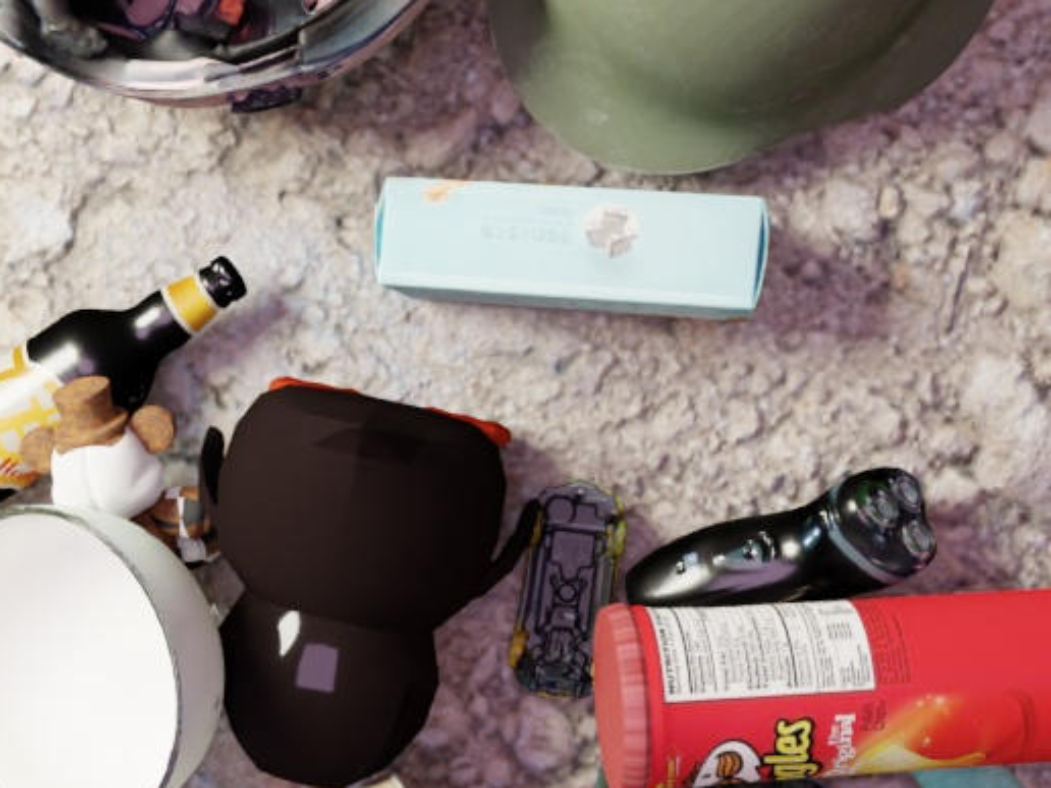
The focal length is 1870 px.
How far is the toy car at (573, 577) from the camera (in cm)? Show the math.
Edge pixels: (585, 483), (548, 698)
Physical span ≈ 10.4 cm
Span in the image = √((585 - 548)² + (698 - 483)²) = 218 px
Depth = focal length × physical span / span in the image = 1870 × 10.4 / 218 = 89.2 cm
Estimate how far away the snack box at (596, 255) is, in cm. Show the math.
Edge pixels: (374, 237), (766, 260)
Physical span ≈ 18.0 cm
Span in the image = √((766 - 374)² + (260 - 237)²) = 393 px
Depth = focal length × physical span / span in the image = 1870 × 18.0 / 393 = 85.6 cm
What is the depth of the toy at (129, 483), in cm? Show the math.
Edge pixels: (23, 441), (210, 527)
Physical span ≈ 9.9 cm
Span in the image = √((210 - 23)² + (527 - 441)²) = 206 px
Depth = focal length × physical span / span in the image = 1870 × 9.9 / 206 = 89.9 cm
